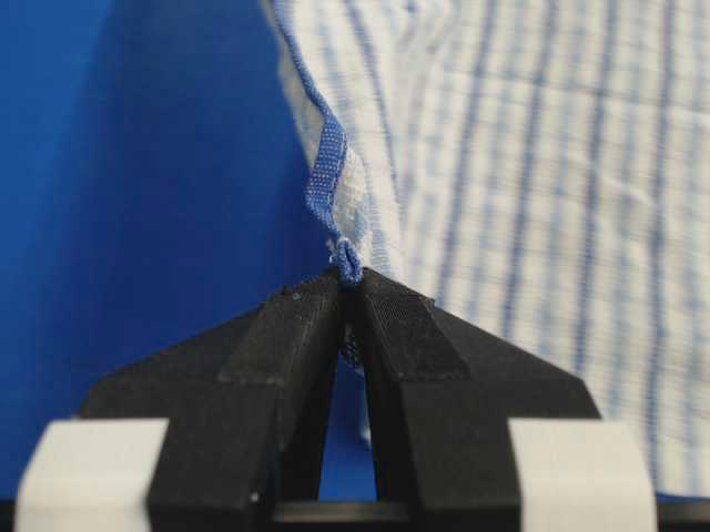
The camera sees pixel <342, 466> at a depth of 23.5 centimetres.
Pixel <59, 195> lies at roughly 27.2 centimetres from the camera.
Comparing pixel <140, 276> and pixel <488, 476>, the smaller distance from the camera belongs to pixel <488, 476>.
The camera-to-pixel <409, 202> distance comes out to 26.6 centimetres.
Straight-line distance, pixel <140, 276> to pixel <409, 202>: 10.4 centimetres.
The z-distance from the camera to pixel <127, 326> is 25.2 centimetres.
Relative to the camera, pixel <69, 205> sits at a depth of 27.1 centimetres.
